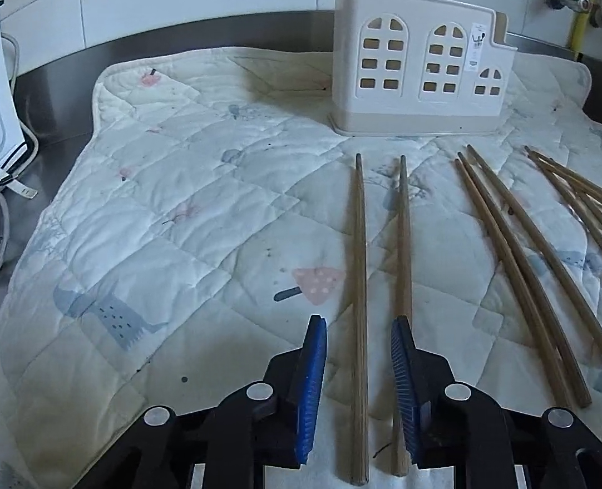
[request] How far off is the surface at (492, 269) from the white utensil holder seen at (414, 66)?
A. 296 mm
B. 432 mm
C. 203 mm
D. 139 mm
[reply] C
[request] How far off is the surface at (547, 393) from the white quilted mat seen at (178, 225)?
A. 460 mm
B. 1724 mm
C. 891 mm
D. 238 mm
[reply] D
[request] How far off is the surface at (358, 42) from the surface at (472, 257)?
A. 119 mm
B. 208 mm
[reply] B
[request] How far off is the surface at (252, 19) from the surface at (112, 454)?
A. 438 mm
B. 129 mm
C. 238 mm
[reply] A
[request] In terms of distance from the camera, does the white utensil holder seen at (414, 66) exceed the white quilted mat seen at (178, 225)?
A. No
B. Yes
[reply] B
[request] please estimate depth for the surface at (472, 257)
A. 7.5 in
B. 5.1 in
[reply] A
